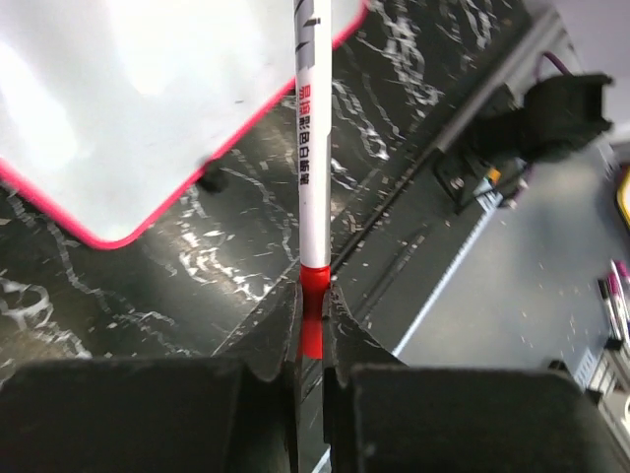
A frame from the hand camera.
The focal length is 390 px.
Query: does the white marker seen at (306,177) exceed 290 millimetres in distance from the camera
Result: No.
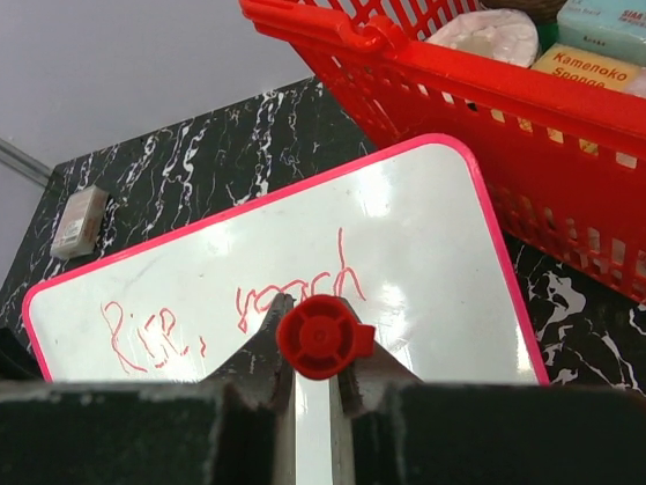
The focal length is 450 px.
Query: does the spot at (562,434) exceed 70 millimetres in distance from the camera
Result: No.
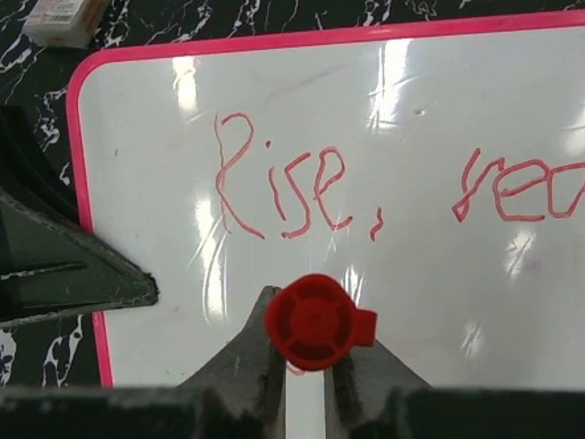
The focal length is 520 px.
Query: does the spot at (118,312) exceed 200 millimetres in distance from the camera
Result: Yes.
